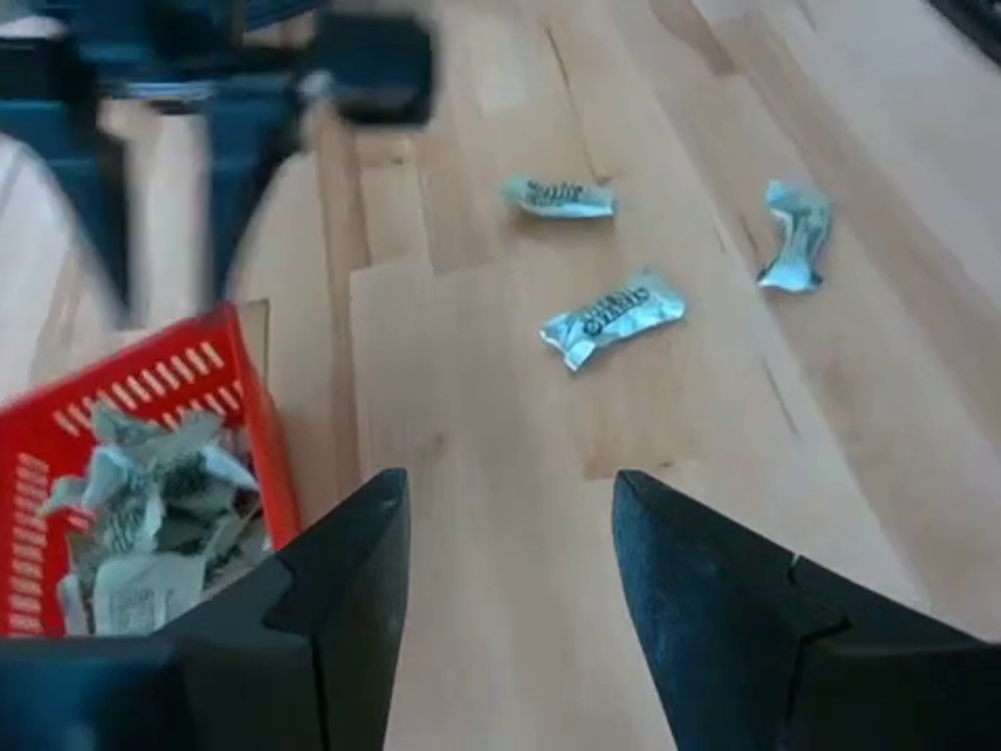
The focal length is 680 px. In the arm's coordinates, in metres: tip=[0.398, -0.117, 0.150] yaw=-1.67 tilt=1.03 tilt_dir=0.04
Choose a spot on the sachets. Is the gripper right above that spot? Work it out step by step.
Sachets: pixel (612, 322)
Going straight down, the gripper lands at: (578, 700)
Gap right in the image ≈ 0.030 m
Gap up in the image ≈ 0.135 m
Image right, in the arm's axes = (cos(yaw), sin(yaw)) = (cos(-1.67), sin(-1.67)) = (-0.099, -0.995)
Image up, in the arm's axes = (-sin(yaw), cos(yaw)) = (0.995, -0.099)
Move = gap right * image right + gap up * image up = 0.030 * (-0.099, -0.995) + 0.135 * (0.995, -0.099) = (0.131, -0.043) m
New position = tip + move = (0.398, -0.117) + (0.131, -0.043) = (0.529, -0.160) m
Length of the move = sqrt(0.131^2 + (-0.043)^2) = 0.138 m
Lined up (within 0.02 m)? 0.138 >= 0.02, so no
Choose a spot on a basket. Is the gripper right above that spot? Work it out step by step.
Basket: pixel (178, 386)
Going straight down, the gripper lands at: (578, 700)
Gap right in the image ≈ -0.153 m
Gap up in the image ≈ 0.123 m
Image right, in the arm's axes = (cos(yaw), sin(yaw)) = (cos(-1.67), sin(-1.67)) = (-0.099, -0.995)
Image up, in the arm's axes = (-sin(yaw), cos(yaw)) = (0.995, -0.099)
Move = gap right * image right + gap up * image up = -0.153 * (-0.099, -0.995) + 0.123 * (0.995, -0.099) = (0.138, 0.140) m
New position = tip + move = (0.398, -0.117) + (0.138, 0.140) = (0.536, 0.023) m
Length of the move = sqrt(0.138^2 + 0.140^2) = 0.197 m
Lined up (within 0.02 m)? 0.197 >= 0.02, so no
